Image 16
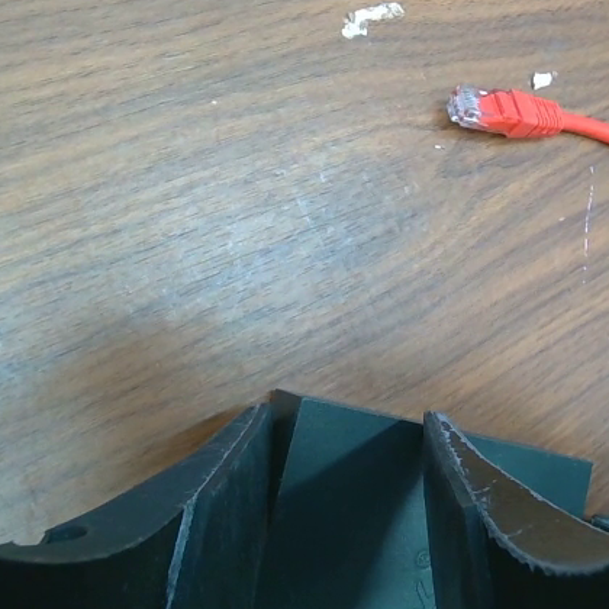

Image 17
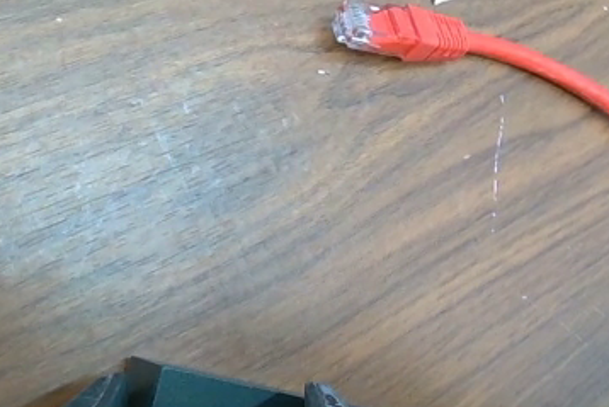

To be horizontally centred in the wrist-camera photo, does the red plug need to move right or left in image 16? left
